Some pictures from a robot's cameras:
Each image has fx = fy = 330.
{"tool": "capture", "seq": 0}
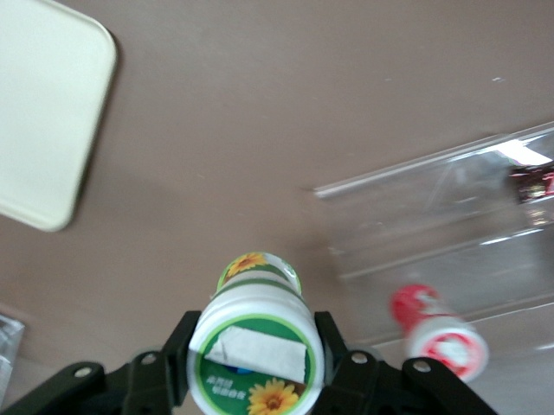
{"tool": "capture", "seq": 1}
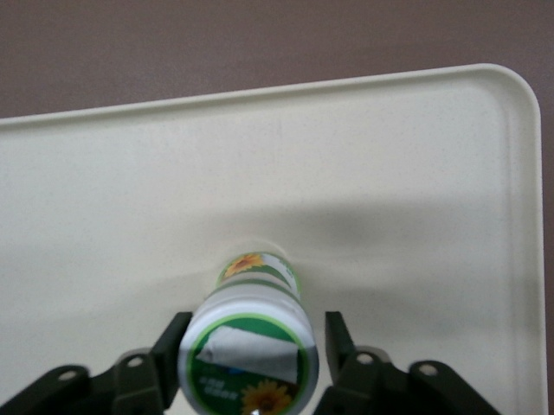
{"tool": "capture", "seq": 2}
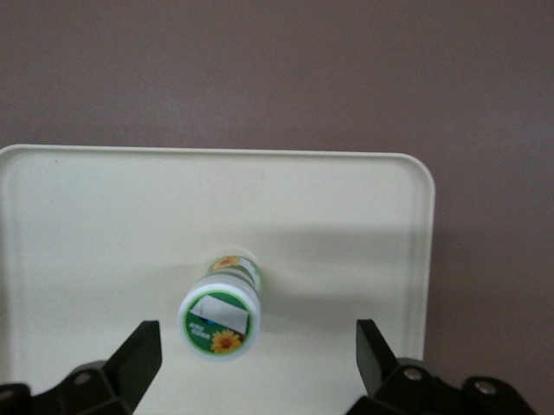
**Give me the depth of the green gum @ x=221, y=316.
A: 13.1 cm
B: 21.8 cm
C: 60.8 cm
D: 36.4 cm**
B

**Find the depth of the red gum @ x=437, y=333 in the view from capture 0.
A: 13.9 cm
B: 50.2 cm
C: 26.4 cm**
C

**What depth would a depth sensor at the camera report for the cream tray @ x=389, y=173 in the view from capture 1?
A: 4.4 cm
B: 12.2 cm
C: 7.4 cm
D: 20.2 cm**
D

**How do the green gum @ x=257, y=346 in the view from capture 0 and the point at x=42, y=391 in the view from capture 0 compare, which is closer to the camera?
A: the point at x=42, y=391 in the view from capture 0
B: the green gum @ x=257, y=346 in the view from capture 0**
A

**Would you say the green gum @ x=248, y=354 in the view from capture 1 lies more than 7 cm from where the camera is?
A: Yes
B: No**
A

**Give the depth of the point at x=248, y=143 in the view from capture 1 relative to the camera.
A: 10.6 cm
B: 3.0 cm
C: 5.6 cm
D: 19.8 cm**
D

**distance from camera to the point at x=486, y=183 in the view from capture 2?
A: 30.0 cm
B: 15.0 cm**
A

